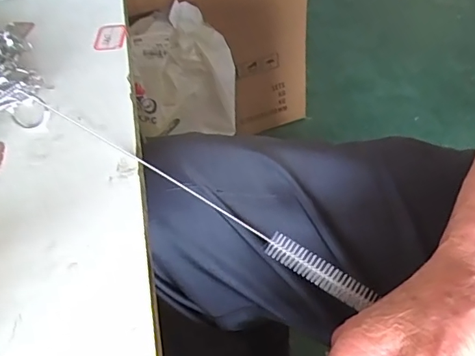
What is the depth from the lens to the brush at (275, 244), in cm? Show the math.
Edge pixels: (35, 97), (371, 305)
Real size across the view ≈ 26.4 cm
Apparent size = √((371 - 35)² + (305 - 97)²) = 395 px
Focal length ≈ 470 px
Depth = focal length × real size / apparent size = 470 × 26.4 / 395 = 31.4 cm
